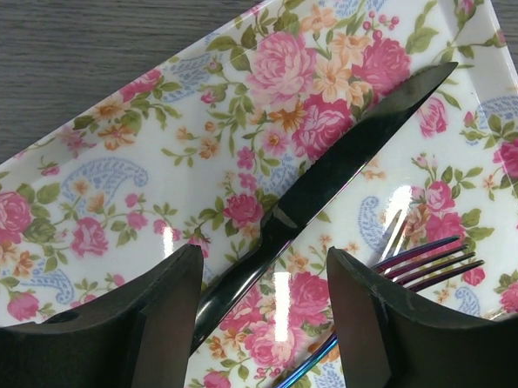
1. Where's the shiny purple fork seen at (403,276) relative to the claw, left or right?
Right
2. Is the floral tray seen at (182,158) right of the gripper or left of it?
Left
3. Where's the knife seen at (354,150) relative to the claw, left or right?
Right
